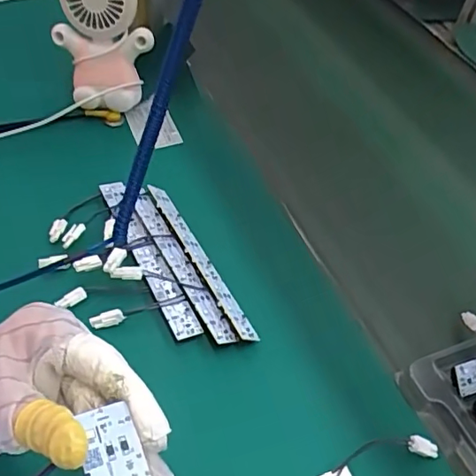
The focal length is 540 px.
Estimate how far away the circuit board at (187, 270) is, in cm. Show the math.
Opposite edges: (138, 199), (228, 344)
True size ≈ 15.3 cm
Size in pixels = √((228 − 138)² + (344 − 199)²) = 171 px
Depth = focal length × true size ÷ size in pixels = 540 × 15.3 ÷ 171 = 48.3 cm
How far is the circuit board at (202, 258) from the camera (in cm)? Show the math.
Opposite edges: (153, 185), (252, 341)
True size ≈ 16.8 cm
Size in pixels = √((252 − 153)² + (341 − 185)²) = 185 px
Depth = focal length × true size ÷ size in pixels = 540 × 16.8 ÷ 185 = 49.0 cm
